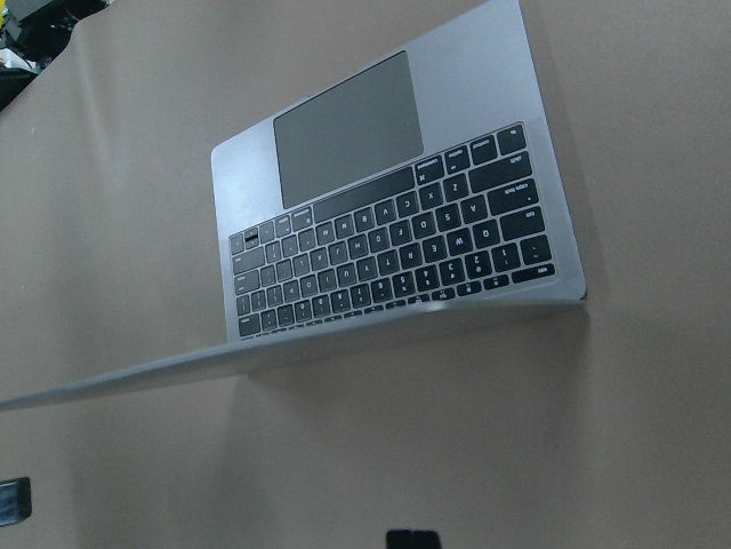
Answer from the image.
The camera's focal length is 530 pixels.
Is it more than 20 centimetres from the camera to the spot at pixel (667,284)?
yes

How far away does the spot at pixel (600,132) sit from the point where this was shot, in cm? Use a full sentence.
Relative to the camera, the spot at pixel (600,132) sits at a depth of 32.0 centimetres.

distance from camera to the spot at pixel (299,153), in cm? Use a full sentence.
From the viewpoint of this photo, the spot at pixel (299,153) is 44.5 centimetres away.

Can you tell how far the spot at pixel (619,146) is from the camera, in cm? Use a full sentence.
The camera sees the spot at pixel (619,146) at a depth of 31.3 centimetres.

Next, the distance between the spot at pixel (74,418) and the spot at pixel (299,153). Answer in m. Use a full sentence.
The distance of the spot at pixel (74,418) from the spot at pixel (299,153) is about 0.420 metres.

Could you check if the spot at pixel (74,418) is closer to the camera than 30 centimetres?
no

